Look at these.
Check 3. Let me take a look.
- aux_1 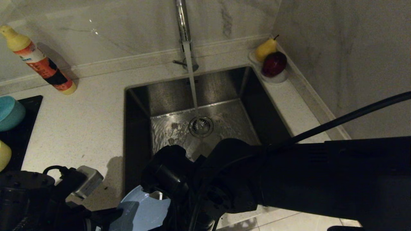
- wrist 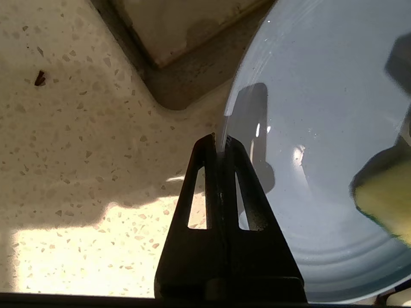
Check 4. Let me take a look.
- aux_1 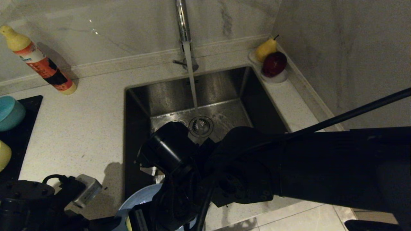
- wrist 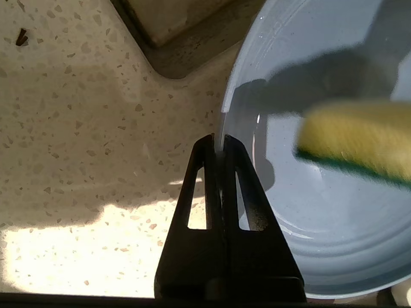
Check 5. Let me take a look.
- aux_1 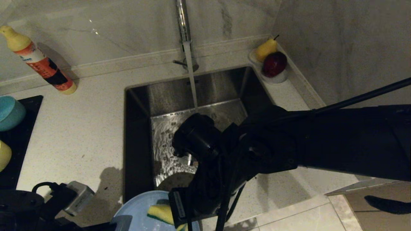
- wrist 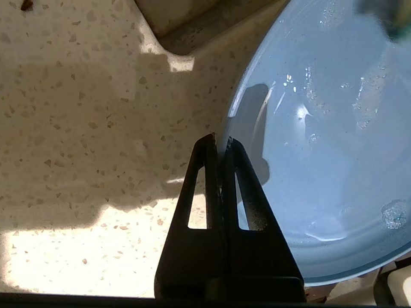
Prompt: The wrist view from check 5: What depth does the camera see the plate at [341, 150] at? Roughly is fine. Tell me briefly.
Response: Close to 0.17 m.

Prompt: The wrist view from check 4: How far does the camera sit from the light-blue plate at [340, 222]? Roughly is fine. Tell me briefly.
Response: Estimated at 0.18 m.

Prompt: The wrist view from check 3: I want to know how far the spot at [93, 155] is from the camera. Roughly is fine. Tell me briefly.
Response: Roughly 0.15 m from the viewpoint.

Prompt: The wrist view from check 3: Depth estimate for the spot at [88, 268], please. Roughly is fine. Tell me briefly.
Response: Around 0.17 m.

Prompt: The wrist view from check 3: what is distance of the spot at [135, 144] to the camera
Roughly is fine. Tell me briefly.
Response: 0.15 m, roughly.

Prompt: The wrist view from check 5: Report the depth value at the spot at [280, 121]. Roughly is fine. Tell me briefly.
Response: Looks like 0.15 m.

